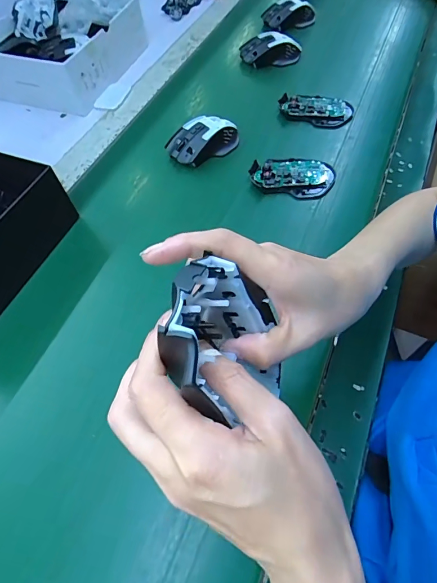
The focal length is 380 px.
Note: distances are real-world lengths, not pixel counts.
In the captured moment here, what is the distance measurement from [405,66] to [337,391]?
0.598 metres

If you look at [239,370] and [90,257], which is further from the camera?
[90,257]

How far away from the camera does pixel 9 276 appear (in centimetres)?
45.8

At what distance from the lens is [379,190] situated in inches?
19.69

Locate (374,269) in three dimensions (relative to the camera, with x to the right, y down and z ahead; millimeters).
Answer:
(108, -15, 256)

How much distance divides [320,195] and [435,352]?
271 mm

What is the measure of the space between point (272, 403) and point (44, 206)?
398 millimetres

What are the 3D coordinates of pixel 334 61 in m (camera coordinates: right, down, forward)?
(0.217, -0.429, 0.666)

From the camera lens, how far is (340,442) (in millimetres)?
351

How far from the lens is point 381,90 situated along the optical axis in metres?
0.609

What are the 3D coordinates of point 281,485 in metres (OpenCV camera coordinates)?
(0.028, 0.082, 0.167)

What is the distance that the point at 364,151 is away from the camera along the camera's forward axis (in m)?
0.537

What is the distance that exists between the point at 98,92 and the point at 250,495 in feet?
2.200

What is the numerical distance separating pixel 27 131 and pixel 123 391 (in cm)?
60.0

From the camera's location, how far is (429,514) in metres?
0.241

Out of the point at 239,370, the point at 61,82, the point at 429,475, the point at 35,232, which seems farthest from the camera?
the point at 61,82

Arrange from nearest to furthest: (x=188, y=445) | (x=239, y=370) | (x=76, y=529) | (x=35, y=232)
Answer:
(x=188, y=445) → (x=239, y=370) → (x=76, y=529) → (x=35, y=232)

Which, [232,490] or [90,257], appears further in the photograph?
[90,257]

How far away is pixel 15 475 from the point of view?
0.369 metres

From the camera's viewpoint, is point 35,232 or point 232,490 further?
point 35,232

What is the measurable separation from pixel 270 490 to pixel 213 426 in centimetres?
3.5

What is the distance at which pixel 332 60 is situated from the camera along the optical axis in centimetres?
66.7

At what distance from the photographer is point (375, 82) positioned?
0.619 metres
